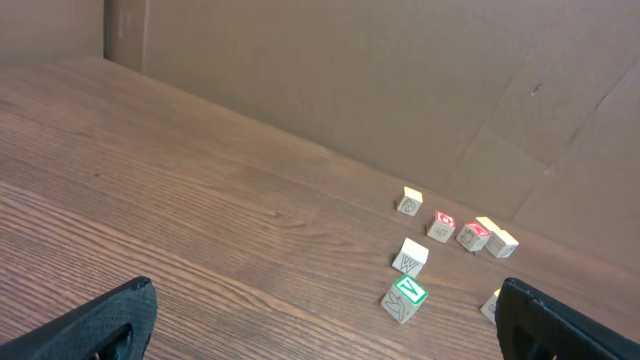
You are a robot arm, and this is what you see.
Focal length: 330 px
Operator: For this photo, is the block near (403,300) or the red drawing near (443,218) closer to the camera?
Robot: I'd say the block.
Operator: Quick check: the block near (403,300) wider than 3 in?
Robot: no
